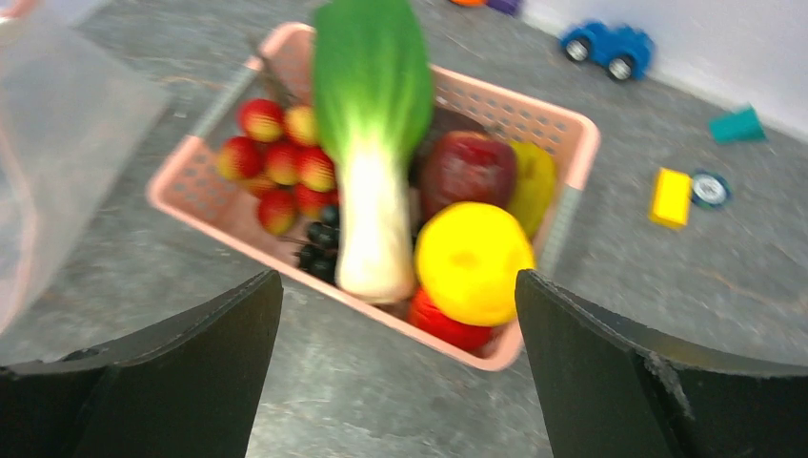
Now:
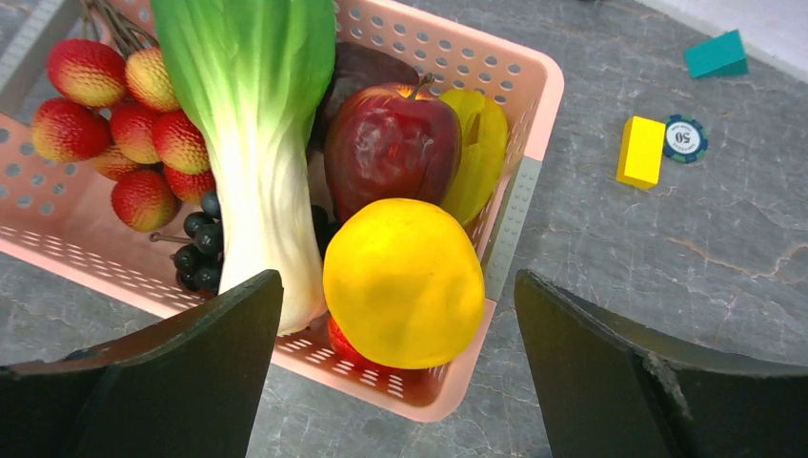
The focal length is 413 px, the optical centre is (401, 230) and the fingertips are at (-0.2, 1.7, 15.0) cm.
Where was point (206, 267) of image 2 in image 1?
[319, 260]
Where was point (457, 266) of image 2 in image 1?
[515, 246]
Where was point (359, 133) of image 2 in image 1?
[446, 160]
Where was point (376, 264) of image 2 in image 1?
[457, 242]
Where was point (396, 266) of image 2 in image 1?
[471, 243]
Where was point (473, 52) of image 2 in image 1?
[529, 115]
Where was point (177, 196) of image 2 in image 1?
[300, 210]
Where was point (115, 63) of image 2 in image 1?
[280, 114]
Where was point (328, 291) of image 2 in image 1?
[420, 265]
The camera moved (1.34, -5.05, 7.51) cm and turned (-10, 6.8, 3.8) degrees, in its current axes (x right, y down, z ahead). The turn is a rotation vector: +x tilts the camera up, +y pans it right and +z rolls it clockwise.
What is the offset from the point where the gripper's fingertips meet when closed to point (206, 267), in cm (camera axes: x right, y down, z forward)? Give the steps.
Same point in image 1: (319, 260)
Lens distortion: small
Without the rotation = (319, 260) rotated by (10, -6.8, -3.8) degrees = (266, 195)
Parallax in y = 195 - 267 = -72 px
Pixels from centre = 195 - 230 = -35 px
Depth = (focal length * move down - pixels from centre * move ahead) / parallax = (413 * (-5.05) - (-35) * 7.51) / (-72) = (-2085.65 - (-262.85)) / (-72) = -1822.8 / (-72) = 25.3 cm
Right of the camera = (x - centre x) * depth / focal length = (206 - 401) * 25.3 / 413 = -11.9 cm
Down from the camera = (y - centre y) * depth / focal length = (267 - 230) * 25.3 / 413 = 2.3 cm
From the fingertips = (right, down, depth) - fingertips = (-11.9, 2.3, 25.3) - (-0.2, 1.7, 15.0) = (-11.7, 0.6, 10.3) cm
Is that point where the fingertips would close? no
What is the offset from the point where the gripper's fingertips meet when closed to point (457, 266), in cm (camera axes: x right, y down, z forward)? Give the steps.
Same point in image 1: (515, 246)
Lens distortion: small
Without the rotation = (515, 246) rotated by (10, -6.8, -3.8) degrees = (463, 168)
Parallax in y = 168 - 266 = -98 px
Pixels from centre = 168 - 230 = -62 px
Depth = (focal length * move down - pixels from centre * move ahead) / parallax = (413 * (-5.05) - (-62) * 7.51) / (-98) = (-2085.65 - (-465.62)) / (-98) = -1620.03 / (-98) = 16.5 cm
Right of the camera = (x - centre x) * depth / focal length = (457 - 401) * 16.5 / 413 = 2.2 cm
Down from the camera = (y - centre y) * depth / focal length = (266 - 230) * 16.5 / 413 = 1.4 cm
From the fingertips = (right, down, depth) - fingertips = (2.2, 1.4, 16.5) - (-0.2, 1.7, 15.0) = (2.4, -0.3, 1.5) cm
Is that point where the fingertips would close? maybe
